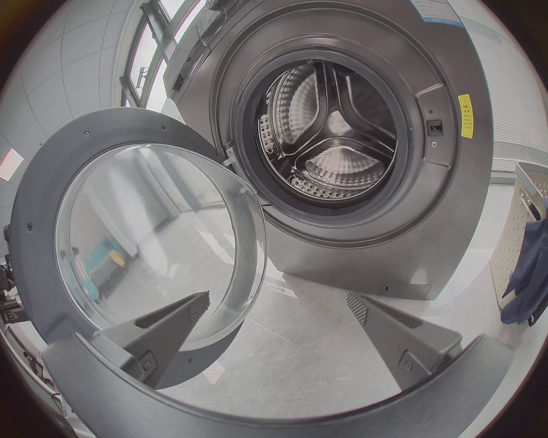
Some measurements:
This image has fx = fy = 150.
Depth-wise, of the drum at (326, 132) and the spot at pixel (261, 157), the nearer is the spot at pixel (261, 157).
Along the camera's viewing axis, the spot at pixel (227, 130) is 286 mm out.
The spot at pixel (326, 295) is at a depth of 469 mm.
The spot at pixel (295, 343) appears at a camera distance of 374 mm.
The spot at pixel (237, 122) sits 255 mm from the camera.
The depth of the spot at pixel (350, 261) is 340 mm.
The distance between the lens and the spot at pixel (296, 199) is 375 mm.
